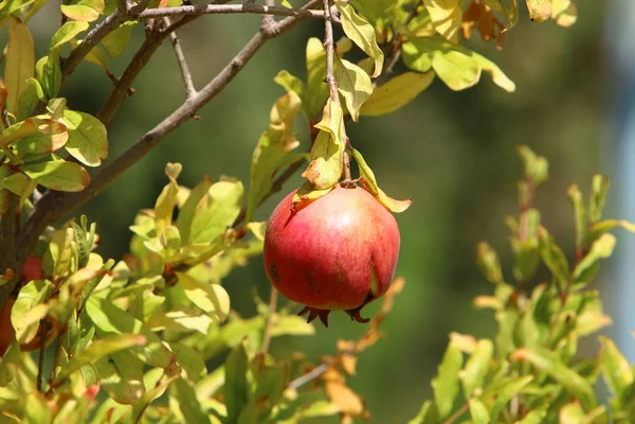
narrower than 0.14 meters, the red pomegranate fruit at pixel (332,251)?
yep
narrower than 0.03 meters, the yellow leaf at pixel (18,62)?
yep
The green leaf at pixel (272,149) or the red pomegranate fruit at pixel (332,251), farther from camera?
the green leaf
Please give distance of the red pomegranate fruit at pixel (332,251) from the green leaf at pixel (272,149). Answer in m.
0.194 meters
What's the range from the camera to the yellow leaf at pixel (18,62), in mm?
837 millimeters
